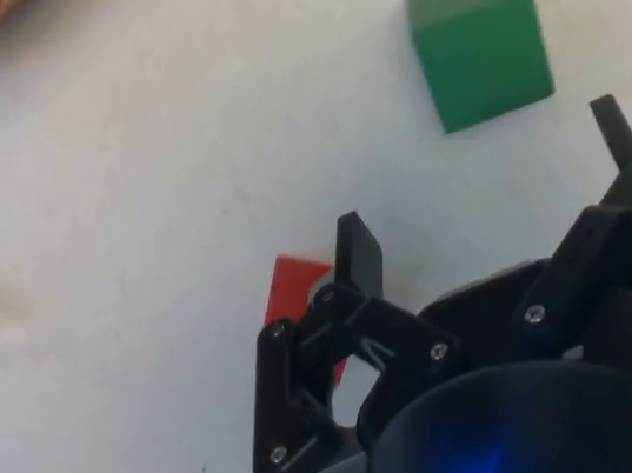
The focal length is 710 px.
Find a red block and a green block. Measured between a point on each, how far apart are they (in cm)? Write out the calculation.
Red block: at (290, 297), depth ≈ 42.6 cm
Green block: at (480, 48), depth ≈ 29.0 cm
Gap across the image ≈ 14.1 cm
Depth gap = 42.6 - 29.0 = 13.6 cm
Distance = √(gap across the image² + depth gap²) = √(14.1² + 13.6²) = 19.6 cm
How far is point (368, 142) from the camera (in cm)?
37.1
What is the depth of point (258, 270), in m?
0.420
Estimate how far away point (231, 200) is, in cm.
39.1
